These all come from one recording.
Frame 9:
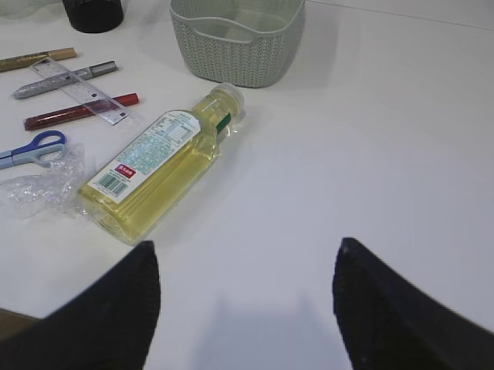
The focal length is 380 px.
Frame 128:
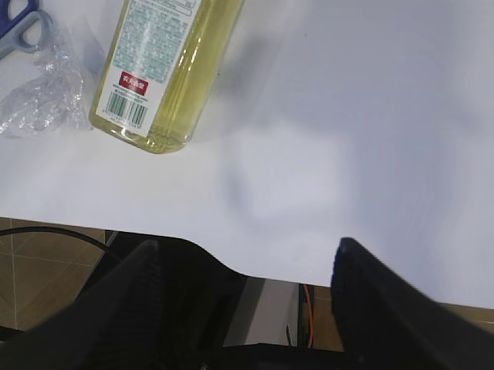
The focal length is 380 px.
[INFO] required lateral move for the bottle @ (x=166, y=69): Left.
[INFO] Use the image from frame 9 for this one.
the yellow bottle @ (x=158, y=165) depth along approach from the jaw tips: 22.1 centimeters.
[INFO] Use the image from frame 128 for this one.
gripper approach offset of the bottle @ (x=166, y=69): 13.5 centimeters.
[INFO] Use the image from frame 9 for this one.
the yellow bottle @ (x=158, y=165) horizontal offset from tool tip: Left: 7.6 centimeters.
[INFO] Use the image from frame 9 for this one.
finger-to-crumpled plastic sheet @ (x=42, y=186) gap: 31.4 centimeters.
